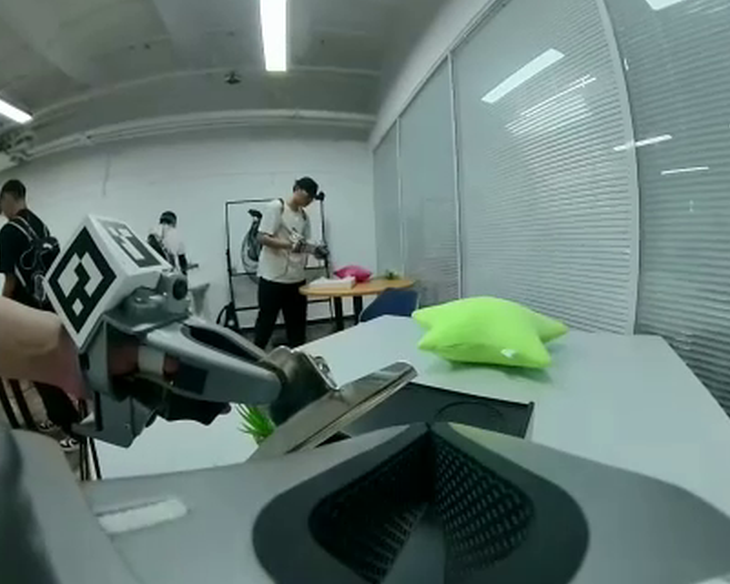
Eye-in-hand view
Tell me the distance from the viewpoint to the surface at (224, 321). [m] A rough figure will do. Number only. 3.5
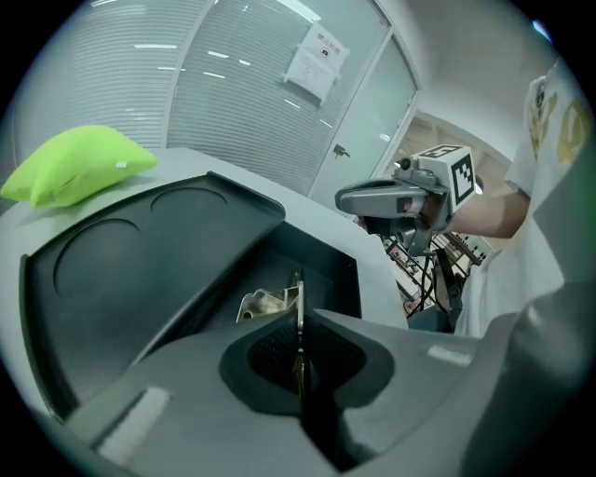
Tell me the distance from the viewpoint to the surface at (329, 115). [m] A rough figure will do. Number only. 0.8
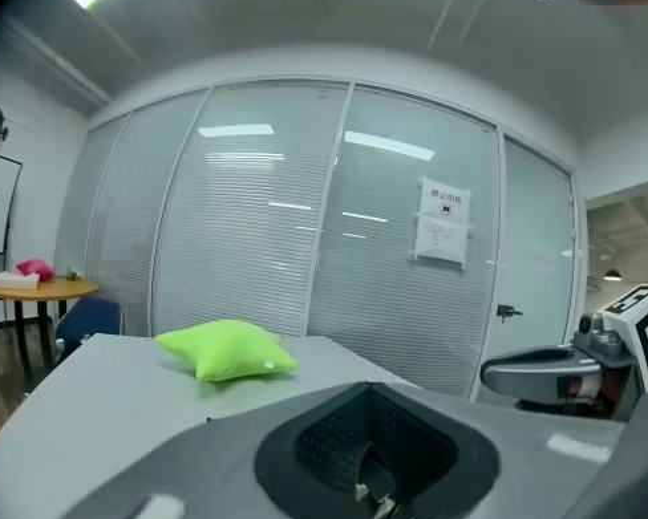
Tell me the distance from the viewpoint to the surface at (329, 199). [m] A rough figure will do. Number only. 1.1
